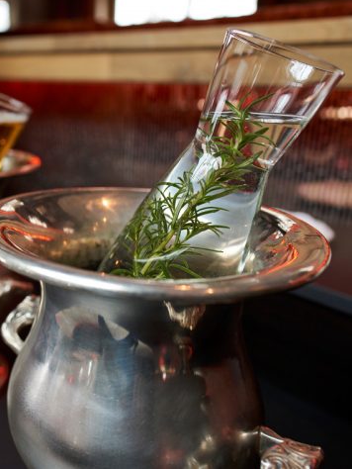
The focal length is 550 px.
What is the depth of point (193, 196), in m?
0.500
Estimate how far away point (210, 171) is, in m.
0.499
